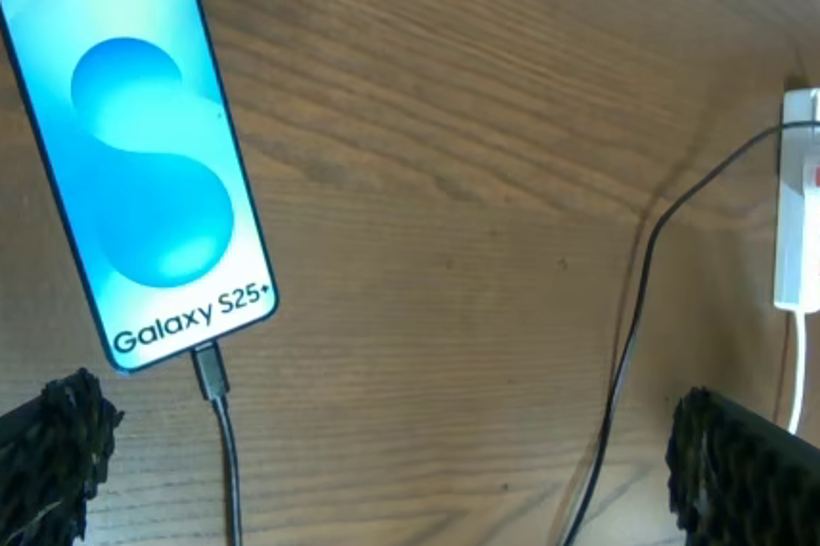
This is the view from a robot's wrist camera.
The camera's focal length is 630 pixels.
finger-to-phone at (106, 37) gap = 8.0 inches
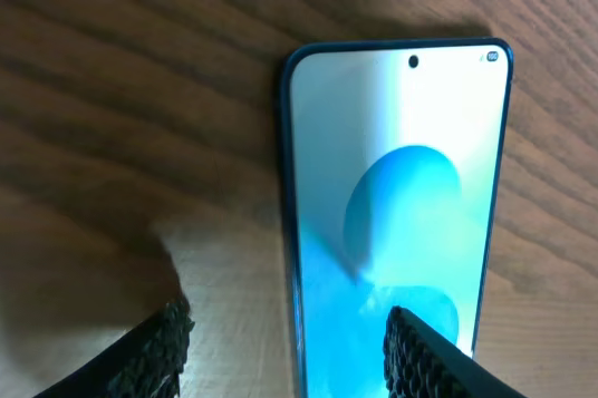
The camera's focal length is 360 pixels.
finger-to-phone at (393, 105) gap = 2.6 inches
